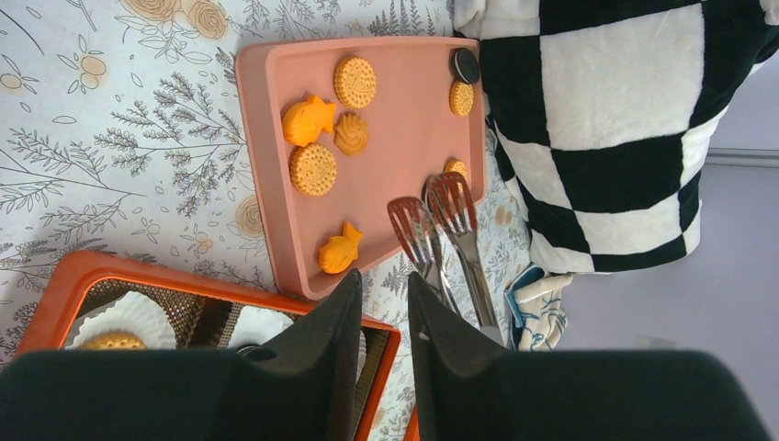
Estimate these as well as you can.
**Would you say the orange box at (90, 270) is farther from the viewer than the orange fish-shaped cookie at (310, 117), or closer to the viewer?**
closer

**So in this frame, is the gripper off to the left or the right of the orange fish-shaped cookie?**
right

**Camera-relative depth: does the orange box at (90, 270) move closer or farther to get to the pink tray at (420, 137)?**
farther

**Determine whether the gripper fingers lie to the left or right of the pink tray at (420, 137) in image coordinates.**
left

